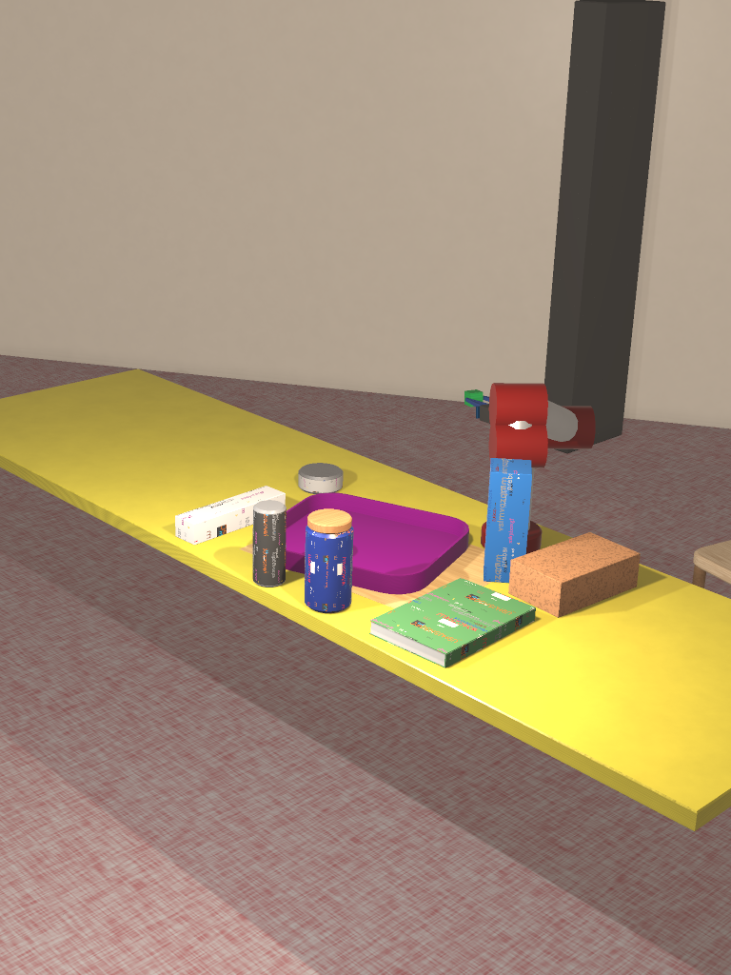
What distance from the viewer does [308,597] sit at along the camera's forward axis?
2202 mm

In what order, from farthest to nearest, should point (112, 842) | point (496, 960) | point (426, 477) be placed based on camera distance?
point (426, 477) > point (112, 842) > point (496, 960)

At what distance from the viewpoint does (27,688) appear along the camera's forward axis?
3.414m

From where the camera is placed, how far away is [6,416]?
302.9 centimetres

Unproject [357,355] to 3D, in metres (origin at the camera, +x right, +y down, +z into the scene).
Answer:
(-0.032, -0.526, 5.648)

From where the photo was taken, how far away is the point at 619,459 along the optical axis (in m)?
5.045

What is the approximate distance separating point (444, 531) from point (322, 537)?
41.2cm

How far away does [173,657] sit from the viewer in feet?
11.752

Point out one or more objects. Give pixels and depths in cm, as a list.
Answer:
- box (506, 516): 228.2 cm
- book (452, 622): 213.5 cm

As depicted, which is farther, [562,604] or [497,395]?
[497,395]

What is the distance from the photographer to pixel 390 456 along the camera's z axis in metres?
5.001

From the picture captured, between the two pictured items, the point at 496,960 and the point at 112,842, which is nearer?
the point at 496,960

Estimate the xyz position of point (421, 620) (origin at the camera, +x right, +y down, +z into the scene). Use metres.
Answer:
(0.084, 0.201, 2.138)

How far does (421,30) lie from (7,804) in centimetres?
333.0

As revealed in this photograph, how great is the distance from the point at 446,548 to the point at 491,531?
0.337 feet

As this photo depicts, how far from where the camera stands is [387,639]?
6.953 feet

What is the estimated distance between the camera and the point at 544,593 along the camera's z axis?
222.2cm

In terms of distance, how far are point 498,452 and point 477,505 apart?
0.967ft
